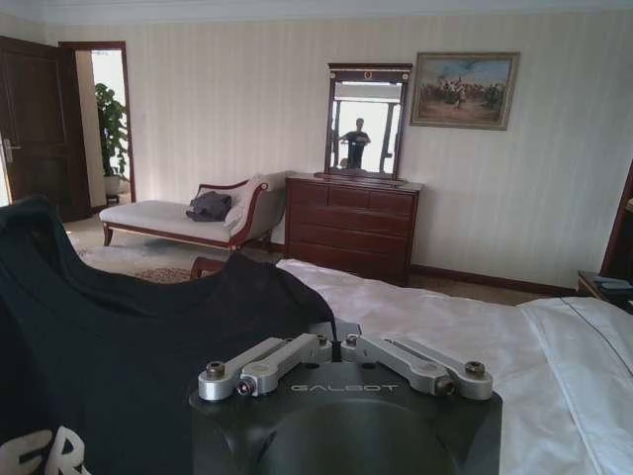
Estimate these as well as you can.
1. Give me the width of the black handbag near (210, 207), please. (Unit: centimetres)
29.2 cm
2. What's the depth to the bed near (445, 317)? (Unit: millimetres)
1571 mm
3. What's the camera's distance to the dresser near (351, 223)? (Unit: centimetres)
336.6 cm
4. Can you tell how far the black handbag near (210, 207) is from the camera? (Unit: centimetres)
371.2 cm
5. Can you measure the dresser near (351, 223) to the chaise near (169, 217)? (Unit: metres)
1.797 m
